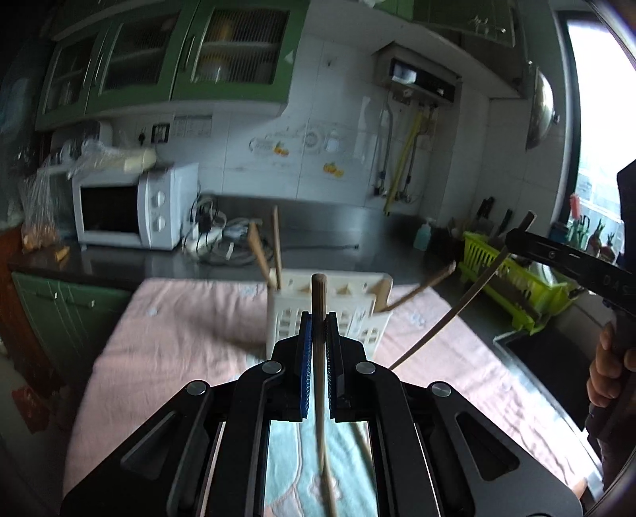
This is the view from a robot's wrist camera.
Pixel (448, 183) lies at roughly 102.9 cm from the camera.
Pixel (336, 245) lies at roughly 96.6 cm from the camera.
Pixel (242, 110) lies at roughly 77.5 cm from the camera.
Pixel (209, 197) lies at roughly 95.2 cm from the camera.
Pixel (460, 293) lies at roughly 74.6 cm from the camera.
